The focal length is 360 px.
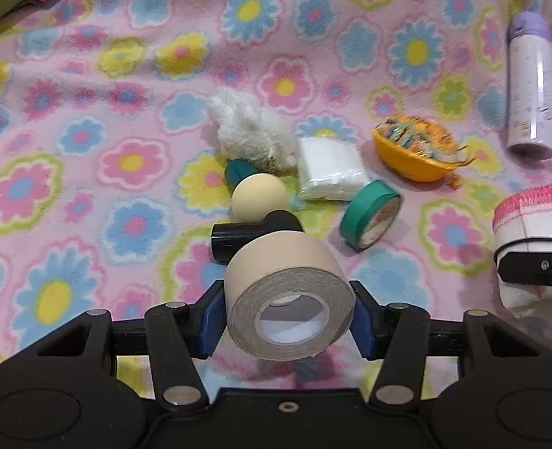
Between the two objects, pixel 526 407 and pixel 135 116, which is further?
pixel 135 116

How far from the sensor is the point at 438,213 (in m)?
0.282

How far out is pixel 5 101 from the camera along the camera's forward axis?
265 millimetres

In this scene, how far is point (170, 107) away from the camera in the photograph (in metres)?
0.327

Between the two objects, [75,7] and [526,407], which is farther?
[75,7]

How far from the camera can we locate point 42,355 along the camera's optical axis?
0.072 m

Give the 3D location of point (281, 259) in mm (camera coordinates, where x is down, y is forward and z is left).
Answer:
(12, 124, -2)

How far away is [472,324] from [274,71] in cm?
34.1

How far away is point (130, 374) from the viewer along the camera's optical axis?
6.87 inches

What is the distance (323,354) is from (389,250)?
3.91 inches

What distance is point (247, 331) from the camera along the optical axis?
128 mm

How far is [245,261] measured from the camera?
5.11 inches

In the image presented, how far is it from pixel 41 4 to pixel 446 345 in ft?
1.760

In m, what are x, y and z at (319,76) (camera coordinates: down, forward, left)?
(-0.160, 0.364, -0.047)

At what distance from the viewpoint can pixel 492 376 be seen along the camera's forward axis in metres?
0.059

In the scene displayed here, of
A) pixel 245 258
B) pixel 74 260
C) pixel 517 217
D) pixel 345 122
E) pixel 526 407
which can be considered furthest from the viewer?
pixel 345 122

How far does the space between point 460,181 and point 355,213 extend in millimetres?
160

